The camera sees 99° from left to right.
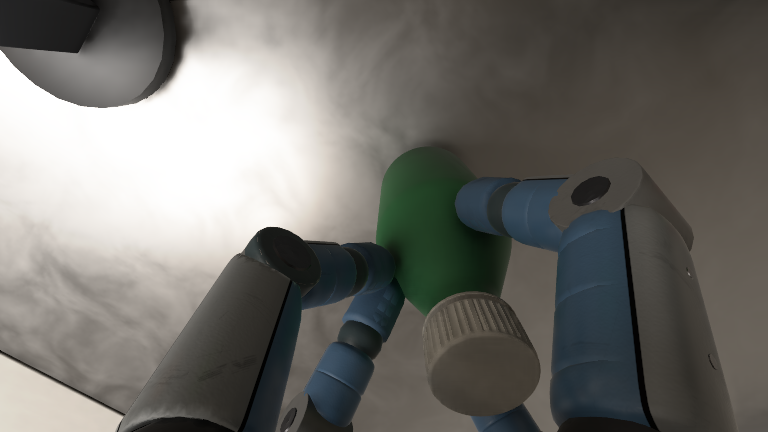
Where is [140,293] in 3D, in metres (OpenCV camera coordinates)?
(-0.233, 0.074, 0.317)

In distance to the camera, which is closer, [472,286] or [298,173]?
[472,286]

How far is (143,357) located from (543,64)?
462mm

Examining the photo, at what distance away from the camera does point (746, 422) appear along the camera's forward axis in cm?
38.0

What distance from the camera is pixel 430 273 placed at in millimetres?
126

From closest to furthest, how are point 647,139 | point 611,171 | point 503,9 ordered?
point 611,171, point 503,9, point 647,139

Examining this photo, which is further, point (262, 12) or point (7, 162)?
point (7, 162)

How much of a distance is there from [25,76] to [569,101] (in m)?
0.392

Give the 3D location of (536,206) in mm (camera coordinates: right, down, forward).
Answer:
(41, -3, 89)

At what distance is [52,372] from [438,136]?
470 mm

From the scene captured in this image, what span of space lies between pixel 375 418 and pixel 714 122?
0.422m

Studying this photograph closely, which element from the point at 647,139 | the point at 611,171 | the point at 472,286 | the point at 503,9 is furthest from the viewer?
the point at 647,139

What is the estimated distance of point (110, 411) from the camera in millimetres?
372

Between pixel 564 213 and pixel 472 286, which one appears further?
pixel 472 286

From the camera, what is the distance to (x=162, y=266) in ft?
1.003

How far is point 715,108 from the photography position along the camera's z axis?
252 mm

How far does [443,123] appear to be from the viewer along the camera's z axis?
0.257 metres

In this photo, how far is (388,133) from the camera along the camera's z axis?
10.22 inches

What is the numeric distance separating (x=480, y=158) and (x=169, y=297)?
31.4 centimetres

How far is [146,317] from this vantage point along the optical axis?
0.328 meters

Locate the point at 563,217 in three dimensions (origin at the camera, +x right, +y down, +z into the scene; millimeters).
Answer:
(41, 0, 76)

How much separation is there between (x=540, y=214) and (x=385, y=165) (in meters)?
0.191

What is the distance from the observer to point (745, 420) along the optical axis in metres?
0.379
